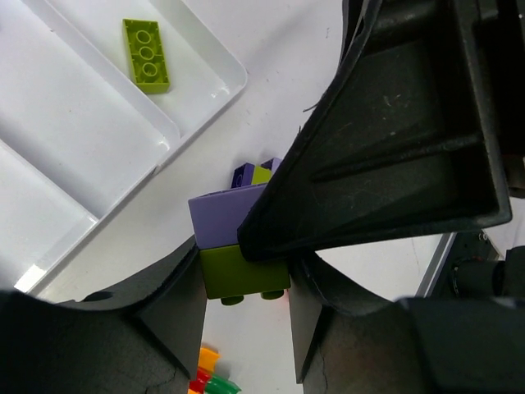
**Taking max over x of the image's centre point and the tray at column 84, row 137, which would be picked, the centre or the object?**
The centre

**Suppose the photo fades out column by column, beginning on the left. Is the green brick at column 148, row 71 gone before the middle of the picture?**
Yes

